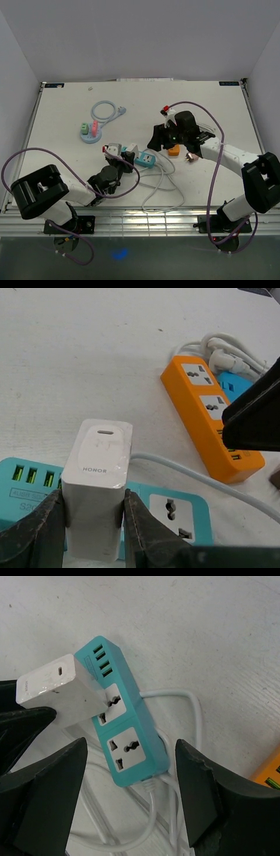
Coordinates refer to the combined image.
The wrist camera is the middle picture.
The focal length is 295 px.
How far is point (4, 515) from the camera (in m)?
0.184
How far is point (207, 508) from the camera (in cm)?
22.5
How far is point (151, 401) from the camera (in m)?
0.338
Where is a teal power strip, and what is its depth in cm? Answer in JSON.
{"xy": [175, 511], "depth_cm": 21.5}
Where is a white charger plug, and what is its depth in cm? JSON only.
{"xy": [98, 465], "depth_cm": 13.4}
